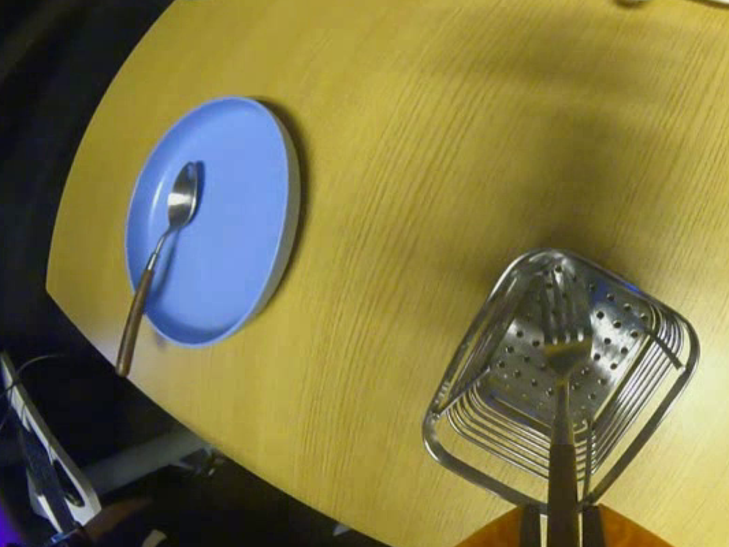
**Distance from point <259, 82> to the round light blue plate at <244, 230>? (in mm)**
155 millimeters

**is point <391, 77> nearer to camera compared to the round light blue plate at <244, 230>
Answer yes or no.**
Yes

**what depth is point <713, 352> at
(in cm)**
18.6 centimeters

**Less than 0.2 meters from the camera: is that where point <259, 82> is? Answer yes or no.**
No

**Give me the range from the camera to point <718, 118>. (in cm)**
18.8 centimeters

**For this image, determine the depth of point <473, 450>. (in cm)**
26.0 centimeters

